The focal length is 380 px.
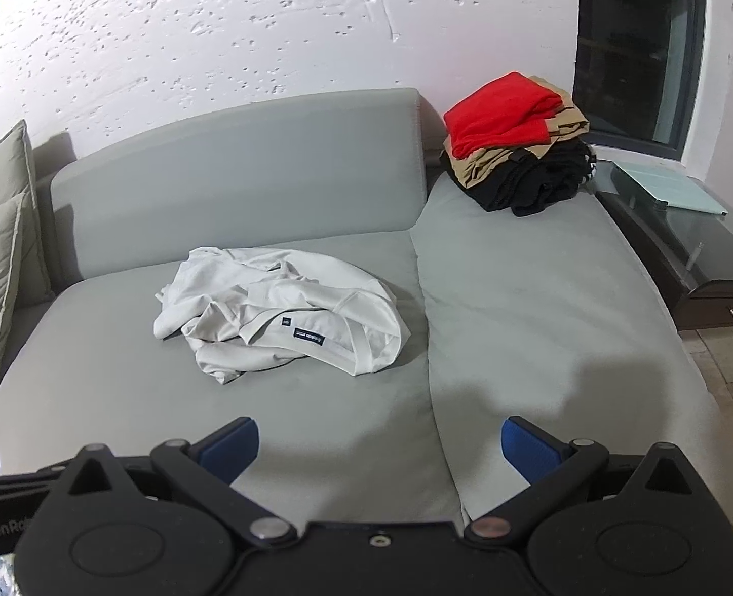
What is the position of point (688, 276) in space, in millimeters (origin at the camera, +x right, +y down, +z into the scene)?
(535, -50, 456)

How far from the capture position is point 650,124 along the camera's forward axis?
0.768 metres

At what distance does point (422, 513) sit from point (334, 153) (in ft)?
1.910

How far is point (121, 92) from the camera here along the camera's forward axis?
651 millimetres

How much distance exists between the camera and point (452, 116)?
0.618 metres

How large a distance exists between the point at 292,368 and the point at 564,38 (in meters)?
0.829

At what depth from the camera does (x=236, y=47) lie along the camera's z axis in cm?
62.1

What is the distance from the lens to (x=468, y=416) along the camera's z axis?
348 millimetres

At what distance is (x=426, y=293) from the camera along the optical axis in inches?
20.97

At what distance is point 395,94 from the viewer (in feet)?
2.048

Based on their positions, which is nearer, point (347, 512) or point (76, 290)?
point (347, 512)

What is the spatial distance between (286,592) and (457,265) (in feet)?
1.662

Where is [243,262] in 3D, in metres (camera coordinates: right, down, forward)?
(-0.217, -0.065, 0.636)

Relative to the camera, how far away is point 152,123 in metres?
0.713

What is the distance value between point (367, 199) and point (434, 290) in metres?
0.240

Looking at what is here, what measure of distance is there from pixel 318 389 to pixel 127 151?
26.55 inches

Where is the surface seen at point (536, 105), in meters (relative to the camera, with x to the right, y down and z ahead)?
(0.261, -0.310, 0.491)

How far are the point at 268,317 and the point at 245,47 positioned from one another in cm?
58.6

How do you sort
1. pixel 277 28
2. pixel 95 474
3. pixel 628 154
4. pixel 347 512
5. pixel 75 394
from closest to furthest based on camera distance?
pixel 95 474 → pixel 347 512 → pixel 75 394 → pixel 277 28 → pixel 628 154

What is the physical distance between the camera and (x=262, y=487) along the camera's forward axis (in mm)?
320

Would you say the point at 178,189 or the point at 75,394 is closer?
the point at 75,394

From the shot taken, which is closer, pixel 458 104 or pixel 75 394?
pixel 75 394

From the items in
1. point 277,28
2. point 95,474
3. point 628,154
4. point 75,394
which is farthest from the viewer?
point 628,154
